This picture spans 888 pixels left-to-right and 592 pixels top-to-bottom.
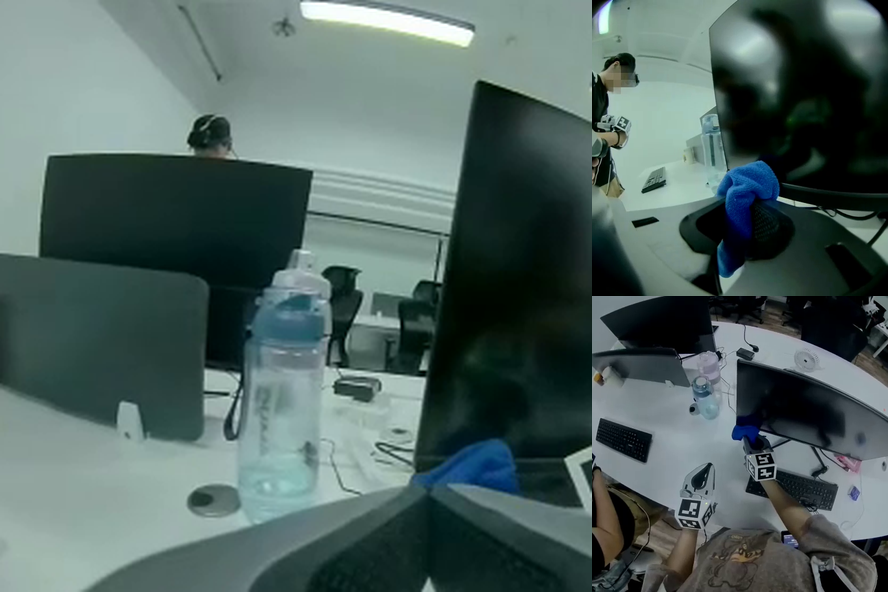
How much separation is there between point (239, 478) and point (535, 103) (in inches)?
18.74

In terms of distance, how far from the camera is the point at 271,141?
356.6cm

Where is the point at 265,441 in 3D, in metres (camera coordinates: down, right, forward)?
(0.141, -0.037, 0.312)

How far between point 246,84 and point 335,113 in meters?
1.125

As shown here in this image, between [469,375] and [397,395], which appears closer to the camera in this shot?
[469,375]

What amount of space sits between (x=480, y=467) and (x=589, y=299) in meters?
0.187

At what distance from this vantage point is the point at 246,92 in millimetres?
3612

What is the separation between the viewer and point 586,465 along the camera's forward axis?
0.113 meters

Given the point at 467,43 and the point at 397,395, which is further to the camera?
the point at 467,43

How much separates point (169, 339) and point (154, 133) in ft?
9.158

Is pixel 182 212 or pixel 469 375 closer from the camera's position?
pixel 469 375

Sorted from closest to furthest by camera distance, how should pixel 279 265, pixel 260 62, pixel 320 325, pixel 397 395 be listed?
pixel 320 325, pixel 279 265, pixel 397 395, pixel 260 62

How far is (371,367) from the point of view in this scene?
3432mm

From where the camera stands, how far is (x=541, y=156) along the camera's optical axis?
216mm

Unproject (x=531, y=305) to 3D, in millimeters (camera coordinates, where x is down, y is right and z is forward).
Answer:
(4, 195, 222)

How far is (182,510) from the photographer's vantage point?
0.341 m

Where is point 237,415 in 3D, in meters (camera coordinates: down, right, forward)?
(0.206, -0.110, 0.570)

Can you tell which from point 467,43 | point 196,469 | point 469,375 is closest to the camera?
point 469,375

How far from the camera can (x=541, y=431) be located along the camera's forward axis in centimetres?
22.2

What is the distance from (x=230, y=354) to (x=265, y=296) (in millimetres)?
347

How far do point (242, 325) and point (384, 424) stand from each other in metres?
0.327

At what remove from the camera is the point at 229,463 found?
0.448 m

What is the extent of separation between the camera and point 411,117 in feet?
10.485
